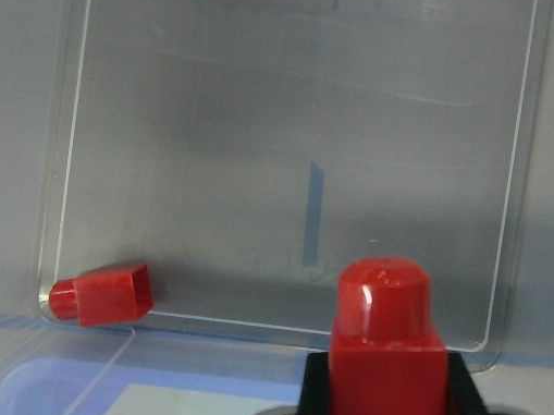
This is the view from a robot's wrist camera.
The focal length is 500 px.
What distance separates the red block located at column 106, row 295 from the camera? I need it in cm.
Somewhere near 31.5 cm.

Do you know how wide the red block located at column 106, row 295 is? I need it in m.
0.034 m wide.

